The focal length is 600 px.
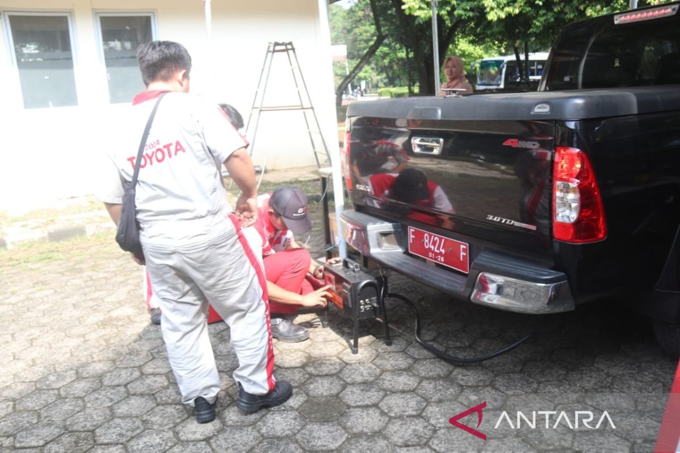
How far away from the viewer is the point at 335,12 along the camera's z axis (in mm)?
10445

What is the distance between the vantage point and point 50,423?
303 cm

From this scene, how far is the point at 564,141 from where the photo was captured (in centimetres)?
251

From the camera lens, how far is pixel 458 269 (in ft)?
10.3

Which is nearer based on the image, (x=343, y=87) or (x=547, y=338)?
(x=547, y=338)

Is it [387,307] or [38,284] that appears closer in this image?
[387,307]

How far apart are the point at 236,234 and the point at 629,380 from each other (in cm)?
214

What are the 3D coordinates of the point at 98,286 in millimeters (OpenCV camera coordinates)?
(-2045, 512, 5051)

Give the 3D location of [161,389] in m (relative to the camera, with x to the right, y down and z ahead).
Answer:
(-0.99, 0.91, 3.31)

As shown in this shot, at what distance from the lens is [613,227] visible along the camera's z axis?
261cm

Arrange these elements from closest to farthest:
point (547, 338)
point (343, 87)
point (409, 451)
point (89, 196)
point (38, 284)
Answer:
1. point (409, 451)
2. point (547, 338)
3. point (38, 284)
4. point (343, 87)
5. point (89, 196)

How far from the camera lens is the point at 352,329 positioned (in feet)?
12.9

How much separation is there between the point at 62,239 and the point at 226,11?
14.6 ft

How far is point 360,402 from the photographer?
3.05 m

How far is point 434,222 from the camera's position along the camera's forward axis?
3271 millimetres

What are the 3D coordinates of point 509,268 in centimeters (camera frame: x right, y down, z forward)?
(78, 19, 275)

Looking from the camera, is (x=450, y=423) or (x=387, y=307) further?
(x=387, y=307)

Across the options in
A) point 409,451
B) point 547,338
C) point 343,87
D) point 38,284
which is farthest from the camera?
point 343,87

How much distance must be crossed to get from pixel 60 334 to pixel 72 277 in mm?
1366

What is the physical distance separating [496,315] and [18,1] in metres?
7.29

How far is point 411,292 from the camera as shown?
4.46 metres

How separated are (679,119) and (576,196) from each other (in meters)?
0.79

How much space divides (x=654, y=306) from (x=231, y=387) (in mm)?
2230
